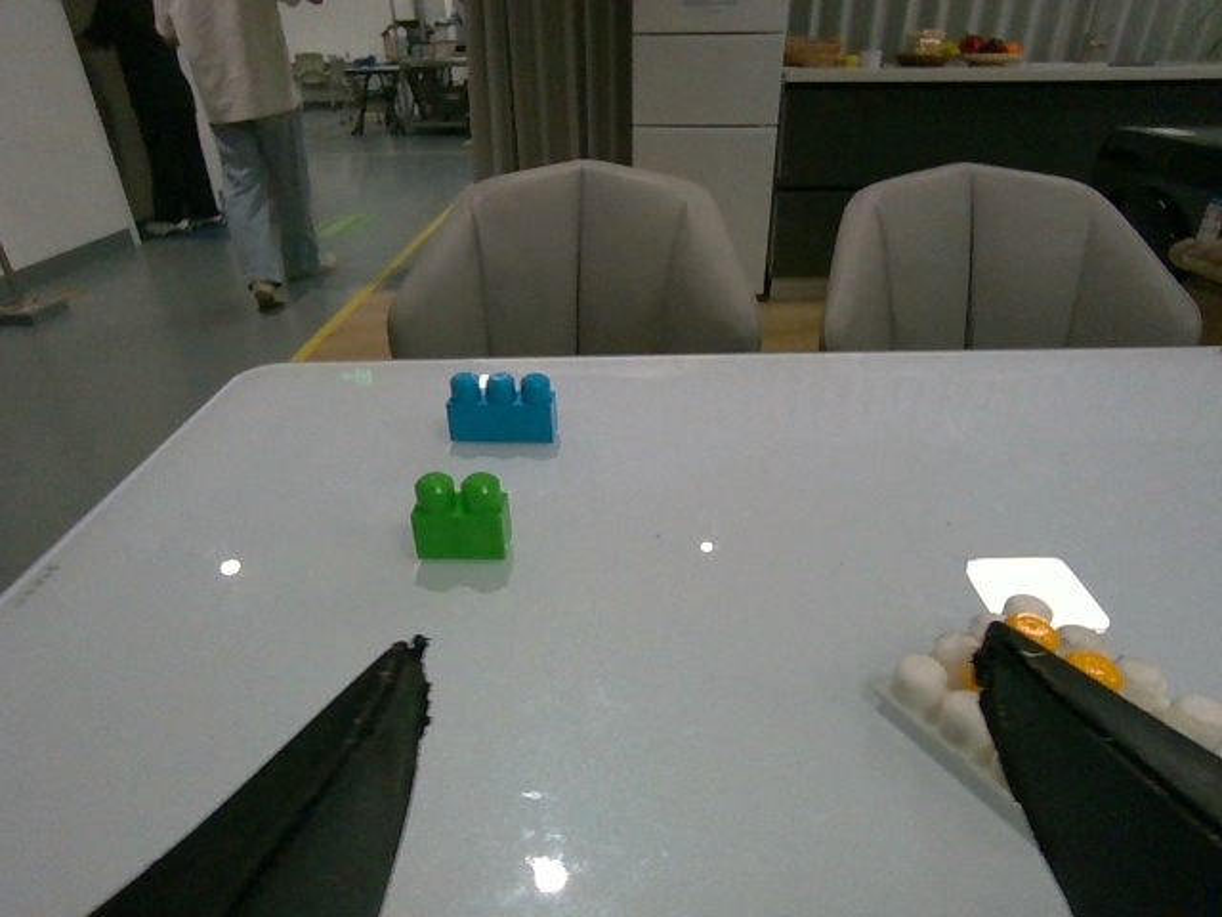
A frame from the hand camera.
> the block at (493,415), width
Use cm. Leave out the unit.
6.3
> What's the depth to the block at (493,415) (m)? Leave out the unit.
0.687
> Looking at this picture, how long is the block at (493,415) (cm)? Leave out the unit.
9.7
